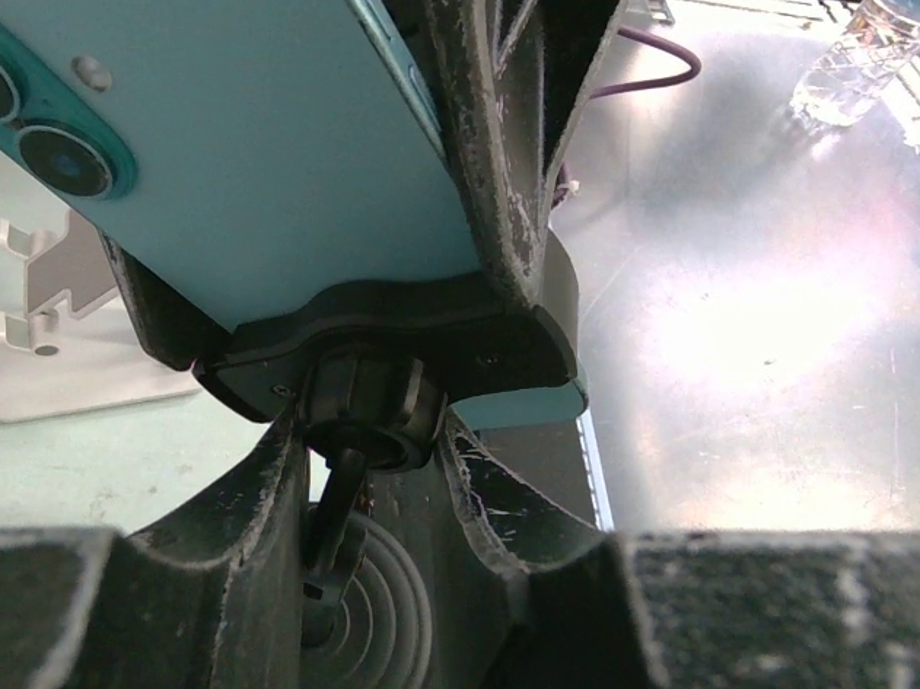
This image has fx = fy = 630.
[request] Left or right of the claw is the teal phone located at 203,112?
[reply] left
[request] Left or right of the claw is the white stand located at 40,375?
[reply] left
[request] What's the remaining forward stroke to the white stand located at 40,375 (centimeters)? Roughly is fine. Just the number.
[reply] 11
